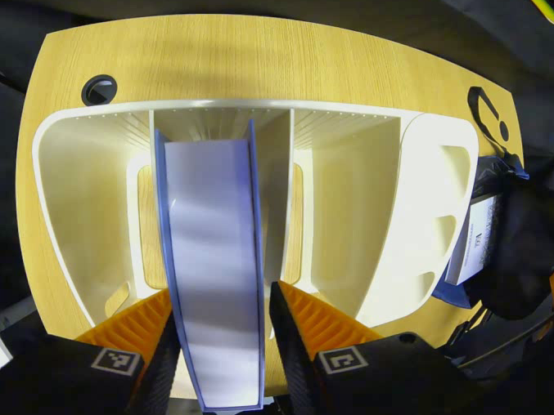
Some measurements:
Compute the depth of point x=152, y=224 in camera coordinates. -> About 31.5 centimetres.
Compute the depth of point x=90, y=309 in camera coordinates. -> About 17.4 centimetres.
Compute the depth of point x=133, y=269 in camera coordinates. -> About 31.0 centimetres.
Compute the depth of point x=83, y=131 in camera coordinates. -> About 14.8 centimetres.
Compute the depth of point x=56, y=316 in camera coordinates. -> About 28.0 centimetres.
